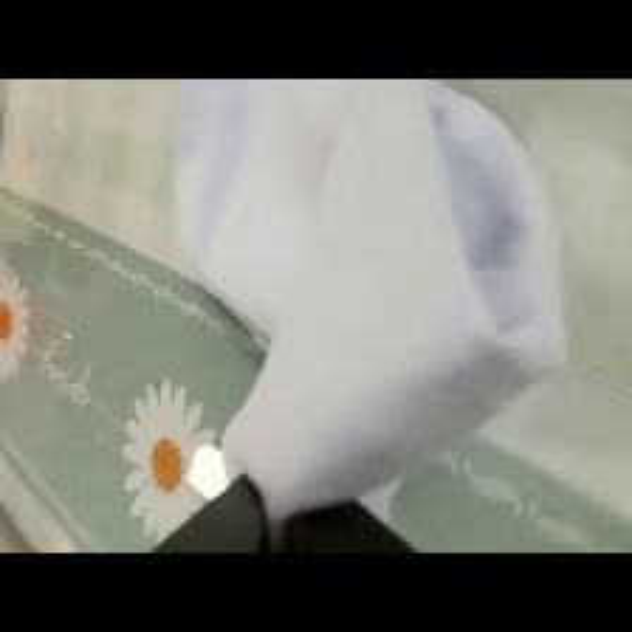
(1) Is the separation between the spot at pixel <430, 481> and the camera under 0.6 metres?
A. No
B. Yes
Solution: B
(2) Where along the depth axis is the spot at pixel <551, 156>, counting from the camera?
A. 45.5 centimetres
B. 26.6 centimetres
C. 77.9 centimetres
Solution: B
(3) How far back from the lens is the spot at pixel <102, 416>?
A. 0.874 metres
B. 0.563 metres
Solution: B
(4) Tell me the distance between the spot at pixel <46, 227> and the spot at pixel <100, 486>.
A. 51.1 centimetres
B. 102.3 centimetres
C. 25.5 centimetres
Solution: C
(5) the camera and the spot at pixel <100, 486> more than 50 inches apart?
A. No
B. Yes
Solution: A
